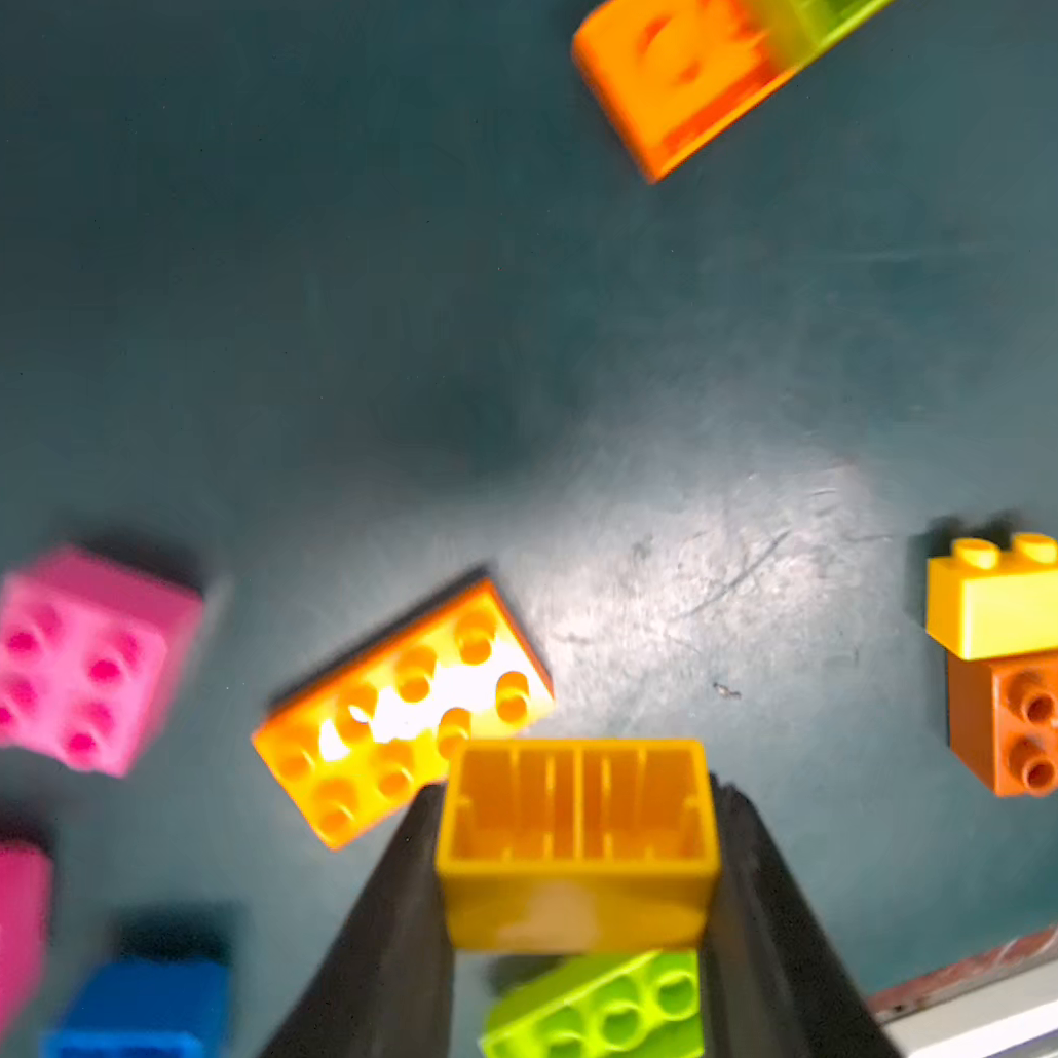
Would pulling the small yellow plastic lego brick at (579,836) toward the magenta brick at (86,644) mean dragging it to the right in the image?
no

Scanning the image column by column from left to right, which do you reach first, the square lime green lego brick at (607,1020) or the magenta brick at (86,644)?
the magenta brick

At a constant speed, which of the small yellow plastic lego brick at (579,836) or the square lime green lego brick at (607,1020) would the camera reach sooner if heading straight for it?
the small yellow plastic lego brick

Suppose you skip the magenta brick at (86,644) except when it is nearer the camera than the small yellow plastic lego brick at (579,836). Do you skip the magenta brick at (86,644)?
yes

